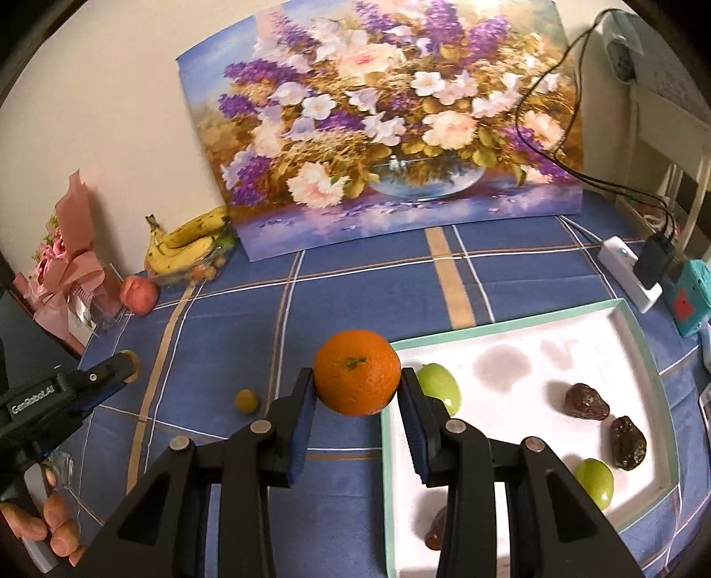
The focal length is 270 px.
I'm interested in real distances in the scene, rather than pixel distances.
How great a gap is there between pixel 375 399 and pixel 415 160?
33.0 cm

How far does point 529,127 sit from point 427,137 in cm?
16.0

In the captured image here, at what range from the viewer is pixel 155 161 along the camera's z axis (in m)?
0.369

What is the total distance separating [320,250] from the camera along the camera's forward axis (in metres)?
0.416

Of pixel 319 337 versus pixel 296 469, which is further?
pixel 319 337

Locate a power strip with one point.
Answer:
(628, 273)

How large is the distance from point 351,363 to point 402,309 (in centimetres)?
20.6

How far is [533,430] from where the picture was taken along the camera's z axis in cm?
18.5

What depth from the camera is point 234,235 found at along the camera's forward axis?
1.534 ft

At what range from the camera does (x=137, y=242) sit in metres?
0.493

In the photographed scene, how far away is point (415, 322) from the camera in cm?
28.7

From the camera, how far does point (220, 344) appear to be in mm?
337

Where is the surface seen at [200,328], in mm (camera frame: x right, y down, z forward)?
(-234, 35, 368)

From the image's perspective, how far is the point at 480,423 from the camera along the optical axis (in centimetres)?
20.6

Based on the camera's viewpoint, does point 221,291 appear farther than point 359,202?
Yes

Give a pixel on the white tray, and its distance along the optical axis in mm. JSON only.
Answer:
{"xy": [520, 430], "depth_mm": 190}

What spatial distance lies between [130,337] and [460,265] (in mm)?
603

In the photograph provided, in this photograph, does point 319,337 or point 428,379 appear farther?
point 319,337

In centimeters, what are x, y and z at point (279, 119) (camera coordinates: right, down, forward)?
(-10.1, -25.1, 29.7)
